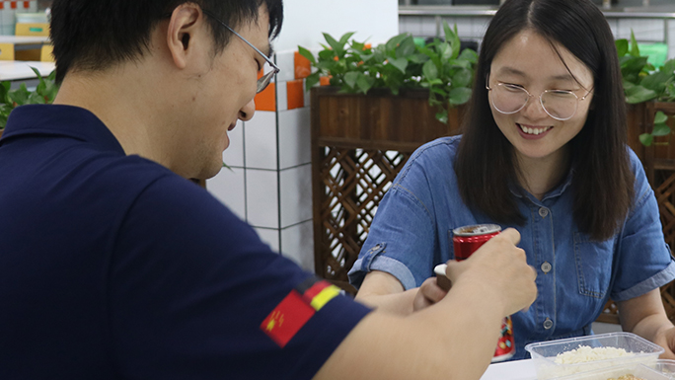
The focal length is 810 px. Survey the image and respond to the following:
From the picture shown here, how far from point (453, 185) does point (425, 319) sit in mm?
982

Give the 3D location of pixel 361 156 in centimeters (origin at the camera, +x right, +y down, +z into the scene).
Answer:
(11, -15, 352)

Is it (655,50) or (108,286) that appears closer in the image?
(108,286)

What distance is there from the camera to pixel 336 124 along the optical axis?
347 centimetres

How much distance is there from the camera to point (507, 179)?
1704 mm

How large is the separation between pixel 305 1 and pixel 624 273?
2.36 metres

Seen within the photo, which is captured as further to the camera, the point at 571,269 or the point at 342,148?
the point at 342,148

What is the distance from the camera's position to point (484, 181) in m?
1.69

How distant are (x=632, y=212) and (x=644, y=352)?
430mm

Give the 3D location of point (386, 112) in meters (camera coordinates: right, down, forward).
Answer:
(0.20, -0.32, 3.35)

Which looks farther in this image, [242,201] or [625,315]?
[242,201]

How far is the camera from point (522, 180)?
1722 millimetres

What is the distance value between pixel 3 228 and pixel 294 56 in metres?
2.88

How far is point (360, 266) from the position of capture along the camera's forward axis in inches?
66.3

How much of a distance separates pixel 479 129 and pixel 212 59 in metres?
0.96

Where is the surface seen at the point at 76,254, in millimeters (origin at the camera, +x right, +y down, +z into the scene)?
(-224, 55, 701)

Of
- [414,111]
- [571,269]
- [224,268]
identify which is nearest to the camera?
[224,268]

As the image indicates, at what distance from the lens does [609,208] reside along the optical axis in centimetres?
166

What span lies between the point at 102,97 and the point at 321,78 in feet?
9.15

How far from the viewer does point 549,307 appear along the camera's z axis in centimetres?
165

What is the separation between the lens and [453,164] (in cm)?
174

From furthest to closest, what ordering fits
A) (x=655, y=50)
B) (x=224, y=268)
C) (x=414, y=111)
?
1. (x=655, y=50)
2. (x=414, y=111)
3. (x=224, y=268)

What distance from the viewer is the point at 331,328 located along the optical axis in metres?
0.70
